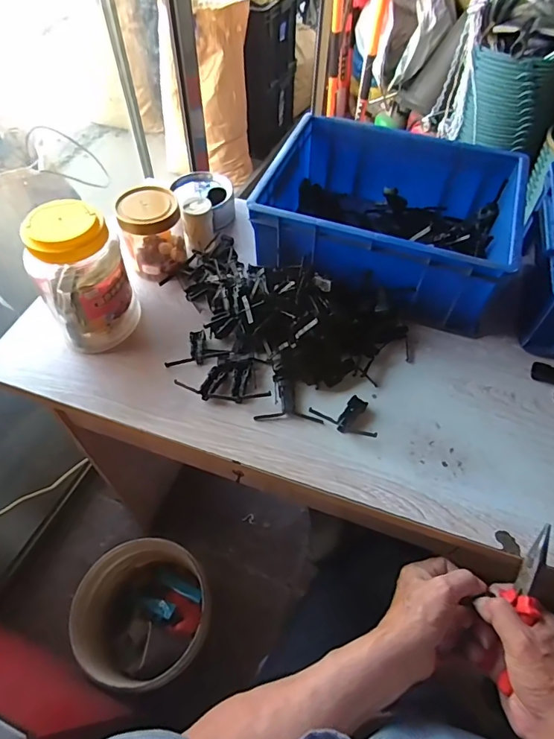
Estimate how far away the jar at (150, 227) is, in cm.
64.1
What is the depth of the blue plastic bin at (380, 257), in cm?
66.2
